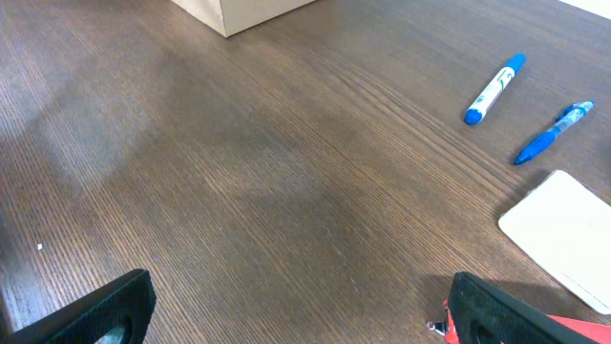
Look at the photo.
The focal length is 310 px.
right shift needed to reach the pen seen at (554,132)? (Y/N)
Y.
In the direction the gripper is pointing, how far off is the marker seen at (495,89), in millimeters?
247
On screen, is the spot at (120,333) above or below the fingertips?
Below.
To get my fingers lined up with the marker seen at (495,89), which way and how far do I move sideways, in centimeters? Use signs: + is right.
+19.3
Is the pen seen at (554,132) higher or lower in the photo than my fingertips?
Higher.
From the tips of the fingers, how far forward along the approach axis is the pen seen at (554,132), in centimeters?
20.2
